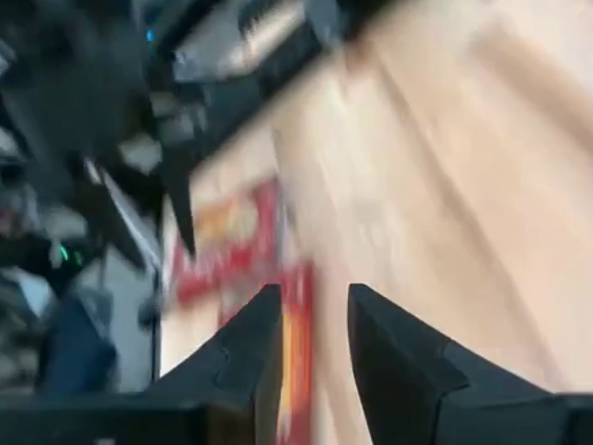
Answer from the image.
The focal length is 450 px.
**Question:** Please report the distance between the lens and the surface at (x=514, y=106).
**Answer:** 31.0 centimeters

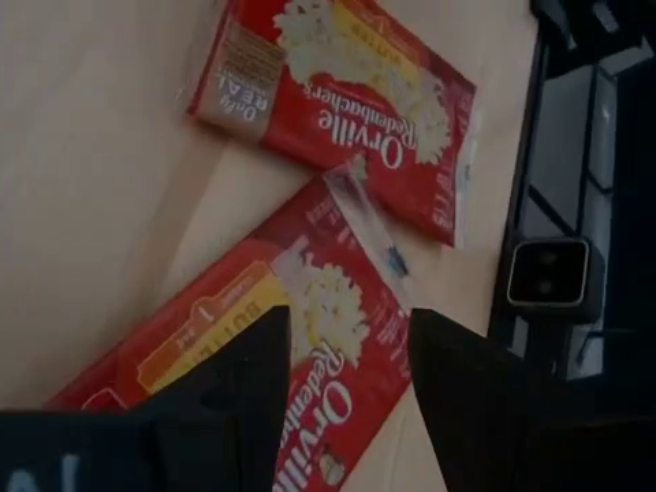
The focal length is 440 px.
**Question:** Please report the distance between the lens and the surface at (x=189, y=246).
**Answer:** 16.6 centimeters

